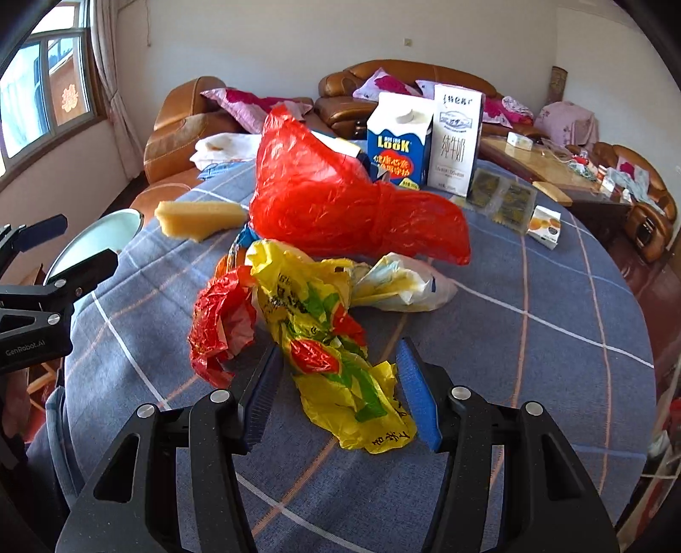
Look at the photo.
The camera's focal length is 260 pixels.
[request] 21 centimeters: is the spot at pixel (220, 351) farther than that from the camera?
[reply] no
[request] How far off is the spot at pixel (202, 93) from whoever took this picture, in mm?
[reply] 1050 millimeters
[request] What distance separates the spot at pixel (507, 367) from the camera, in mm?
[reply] 136 millimeters
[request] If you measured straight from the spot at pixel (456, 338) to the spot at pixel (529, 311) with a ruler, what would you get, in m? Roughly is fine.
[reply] 0.07 meters
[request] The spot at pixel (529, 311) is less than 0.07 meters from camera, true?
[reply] no
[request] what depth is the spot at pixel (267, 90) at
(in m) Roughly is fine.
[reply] 1.97 meters
